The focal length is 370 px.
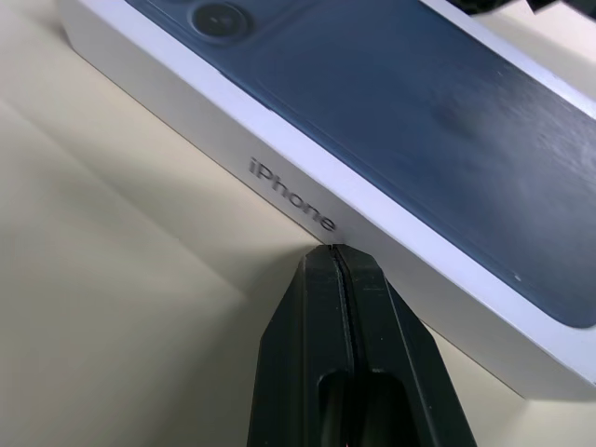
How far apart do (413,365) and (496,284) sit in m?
0.032

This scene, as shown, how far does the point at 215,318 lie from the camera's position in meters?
0.091

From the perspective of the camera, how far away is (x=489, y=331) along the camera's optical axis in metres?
0.082

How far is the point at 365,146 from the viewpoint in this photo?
9.1 cm

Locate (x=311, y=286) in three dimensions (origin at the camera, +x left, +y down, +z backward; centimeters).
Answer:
(-0.3, 1.2, -7.1)

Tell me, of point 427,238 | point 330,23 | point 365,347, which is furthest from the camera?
point 330,23

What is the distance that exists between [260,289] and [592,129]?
10.6cm

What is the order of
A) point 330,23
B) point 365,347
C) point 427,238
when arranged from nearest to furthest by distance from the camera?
point 365,347
point 427,238
point 330,23

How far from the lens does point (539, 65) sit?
12.0 centimetres

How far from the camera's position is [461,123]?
0.101 meters

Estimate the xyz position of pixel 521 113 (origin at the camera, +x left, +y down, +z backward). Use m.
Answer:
(-0.065, -0.033, -0.105)

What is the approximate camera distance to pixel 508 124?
0.338ft

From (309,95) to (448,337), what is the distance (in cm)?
7.3

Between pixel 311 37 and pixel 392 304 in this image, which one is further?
pixel 311 37

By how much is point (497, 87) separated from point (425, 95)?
0.028 metres

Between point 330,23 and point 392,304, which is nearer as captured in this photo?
point 392,304

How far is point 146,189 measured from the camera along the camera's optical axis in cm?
10.2

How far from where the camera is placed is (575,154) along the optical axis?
101 millimetres

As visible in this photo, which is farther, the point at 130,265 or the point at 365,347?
the point at 130,265

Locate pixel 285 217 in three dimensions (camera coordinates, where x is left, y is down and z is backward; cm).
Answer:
(0.4, -0.2, -10.5)

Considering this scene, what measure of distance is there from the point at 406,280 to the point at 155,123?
8.6cm

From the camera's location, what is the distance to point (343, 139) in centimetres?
9.1

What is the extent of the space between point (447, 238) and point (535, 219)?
0.025 meters
